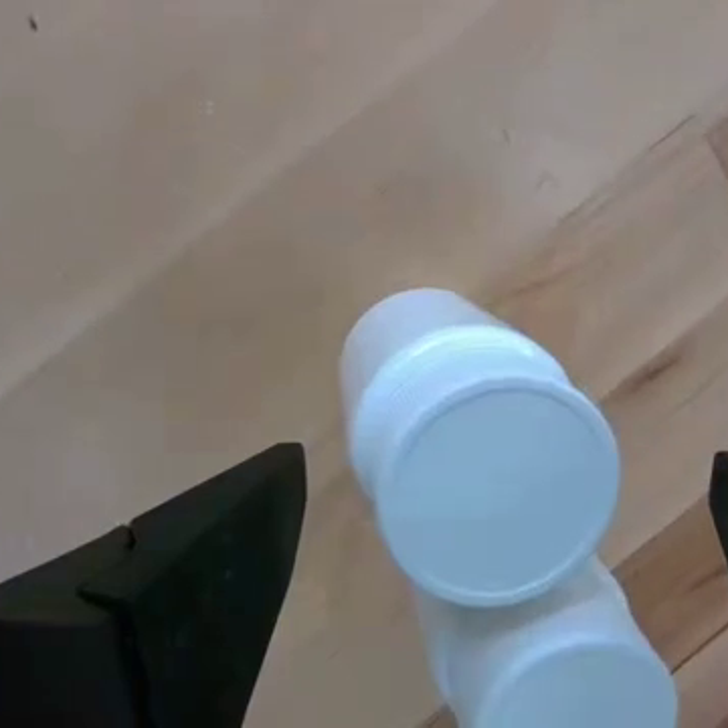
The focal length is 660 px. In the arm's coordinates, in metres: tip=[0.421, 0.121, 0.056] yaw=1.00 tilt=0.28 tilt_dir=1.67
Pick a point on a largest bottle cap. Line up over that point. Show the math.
Largest bottle cap: at (484, 445)
Going straight down, the gripper lands at: (519, 483)
Error right in the image ~ -0.012 m
Error up in the image ~ 0.013 m
Image right, in the arm's axes = (cos(yaw), sin(yaw)) = (cos(1.00), sin(1.00)) = (0.540, 0.841)
Image up, in the arm's axes = (-sin(yaw), cos(yaw)) = (-0.841, 0.540)
Move = error right * image right + error up * image up = -0.012 * (0.540, 0.841) + 0.013 * (-0.841, 0.540) = (-0.017, -0.003) m
Goal = tip + move = (0.421, 0.121) + (-0.017, -0.003) = (0.404, 0.118) m
Length of the move = sqrt((-0.017)**2 + (-0.003)**2) = 0.017 m
Lined up before the move (within 0.02 m)? 0.017 < 0.02, so yes
